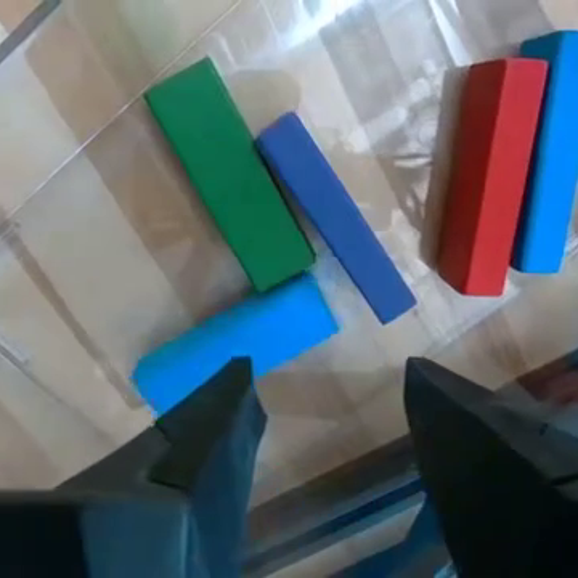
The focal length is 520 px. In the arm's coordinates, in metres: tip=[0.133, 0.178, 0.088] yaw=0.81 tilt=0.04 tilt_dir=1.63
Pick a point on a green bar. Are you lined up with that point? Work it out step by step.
Green bar: at (191, 105)
Going straight down, the gripper lands at: (312, 273)
Gap right in the image ≈ -0.038 m
Gap up in the image ≈ 0.056 m
Image right, in the arm's axes = (cos(yaw), sin(yaw)) = (cos(0.81), sin(0.81)) = (0.689, 0.724)
Image up, in the arm's axes = (-sin(yaw), cos(yaw)) = (-0.724, 0.689)
Move = gap right × image right + gap up × image up = -0.038 × (0.689, 0.724) + 0.056 × (-0.724, 0.689) = (-0.067, 0.011) m
Target = tip + move = (0.133, 0.178) + (-0.067, 0.011) = (0.066, 0.189) m
Distance to move = √((-0.067)² + 0.011²) = 0.068 m
Lined up (within 0.02 m)? 0.068 ≥ 0.02, so no
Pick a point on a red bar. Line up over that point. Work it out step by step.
Red bar: at (501, 93)
Going straight down, the gripper lands at: (312, 273)
Gap right in the image ≈ 0.054 m
Gap up in the image ≈ 0.059 m
Image right, in the arm's axes = (cos(yaw), sin(yaw)) = (cos(0.81), sin(0.81)) = (0.689, 0.724)
Image up, in the arm's axes = (-sin(yaw), cos(yaw)) = (-0.724, 0.689)
Move = gap right × image right + gap up × image up = 0.054 × (0.689, 0.724) + 0.059 × (-0.724, 0.689) = (-0.006, 0.080) m
Target = tip + move = (0.133, 0.178) + (-0.006, 0.080) = (0.127, 0.258) m
Distance to move = √((-0.006)² + 0.080²) = 0.080 m
Lined up already (within 0.02 m)? 0.080 ≥ 0.02, so no
